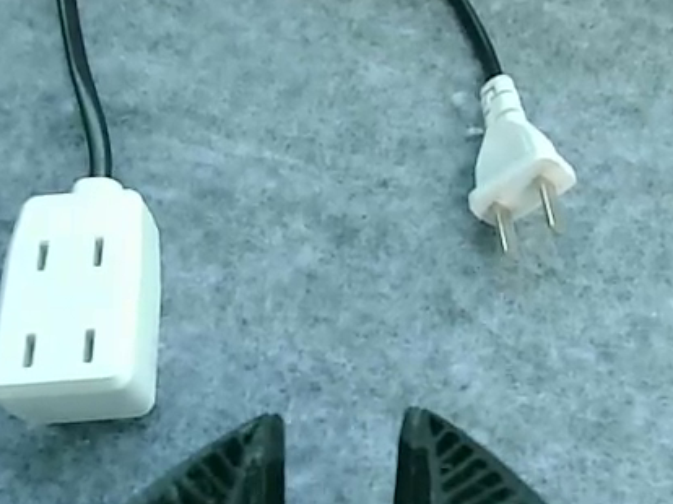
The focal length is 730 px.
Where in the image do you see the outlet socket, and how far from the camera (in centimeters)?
[73, 304], 15.3 centimeters

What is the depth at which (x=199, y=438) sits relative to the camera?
0.16m

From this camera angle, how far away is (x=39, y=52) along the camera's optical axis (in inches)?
8.04

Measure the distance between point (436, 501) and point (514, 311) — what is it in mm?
81

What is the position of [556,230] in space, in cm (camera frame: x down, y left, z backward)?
(-0.5, -5.0, -16.7)

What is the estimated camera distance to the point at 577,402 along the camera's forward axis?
0.540 ft

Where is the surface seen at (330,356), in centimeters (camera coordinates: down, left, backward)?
(2.4, 0.1, -16.9)

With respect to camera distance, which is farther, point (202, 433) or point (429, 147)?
point (429, 147)

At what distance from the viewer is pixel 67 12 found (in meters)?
0.21

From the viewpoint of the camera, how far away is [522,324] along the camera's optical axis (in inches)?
6.81

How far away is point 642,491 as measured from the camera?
6.13 inches

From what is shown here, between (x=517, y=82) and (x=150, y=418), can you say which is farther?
(x=517, y=82)

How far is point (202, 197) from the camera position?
0.613 feet

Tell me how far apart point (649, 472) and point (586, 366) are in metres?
0.03

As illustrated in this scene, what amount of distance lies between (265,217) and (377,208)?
0.03m

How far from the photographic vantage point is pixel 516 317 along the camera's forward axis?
0.570 feet
